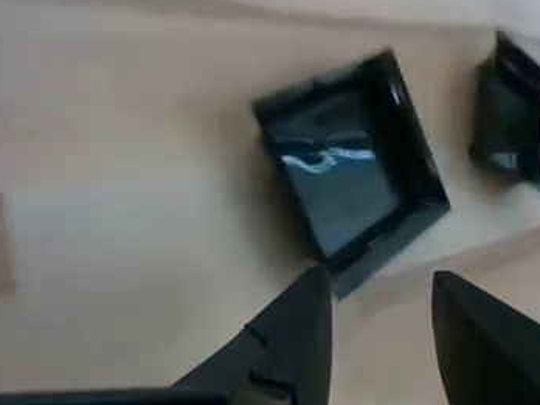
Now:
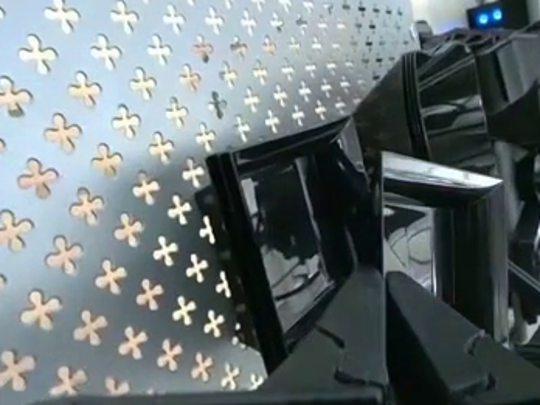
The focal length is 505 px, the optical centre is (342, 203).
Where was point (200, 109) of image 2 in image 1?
out of view
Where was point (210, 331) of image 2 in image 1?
out of view
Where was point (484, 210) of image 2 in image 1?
moved
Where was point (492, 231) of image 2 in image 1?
moved
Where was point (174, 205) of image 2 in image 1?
out of view
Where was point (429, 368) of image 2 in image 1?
on the gripper
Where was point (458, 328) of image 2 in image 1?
on the gripper
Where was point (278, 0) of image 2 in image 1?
out of view
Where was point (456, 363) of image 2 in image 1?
on the gripper
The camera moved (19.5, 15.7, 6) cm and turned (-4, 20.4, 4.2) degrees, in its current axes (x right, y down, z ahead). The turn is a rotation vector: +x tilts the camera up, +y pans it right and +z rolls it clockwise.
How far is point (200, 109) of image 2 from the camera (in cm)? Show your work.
In image 1: out of view, so can't triangulate
Depth ~ 14.6 cm
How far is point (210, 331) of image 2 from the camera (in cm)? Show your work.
In image 1: out of view, so can't triangulate
Depth ~ 14.1 cm
